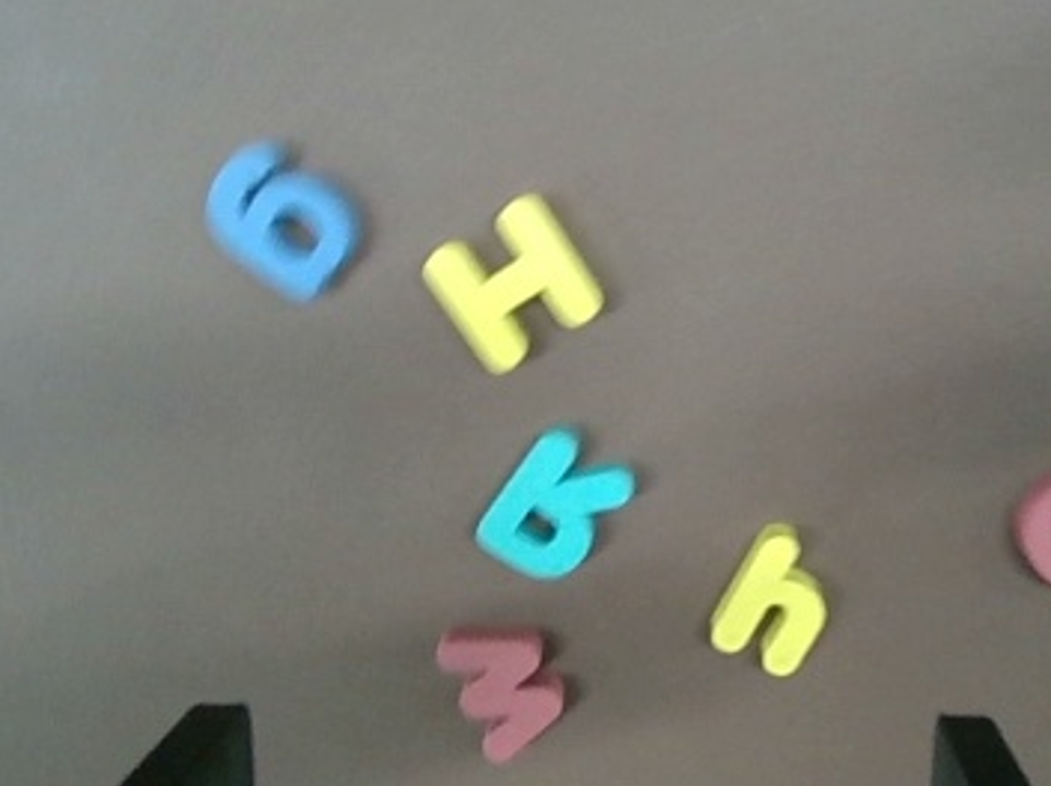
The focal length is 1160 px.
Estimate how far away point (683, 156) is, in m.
0.26
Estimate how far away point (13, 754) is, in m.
0.30
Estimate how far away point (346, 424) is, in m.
0.28
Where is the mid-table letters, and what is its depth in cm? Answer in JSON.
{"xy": [537, 504], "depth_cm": 27.5}
